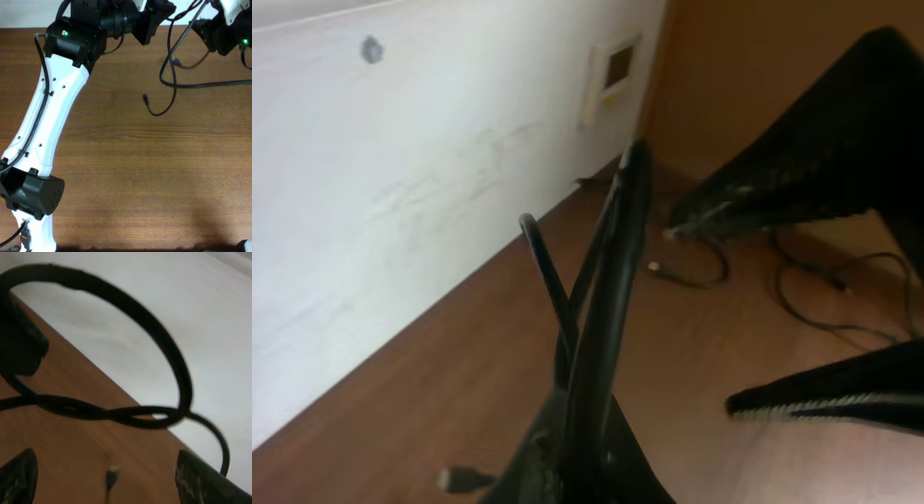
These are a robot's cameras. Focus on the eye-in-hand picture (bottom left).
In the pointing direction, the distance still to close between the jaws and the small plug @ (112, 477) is 26 cm.
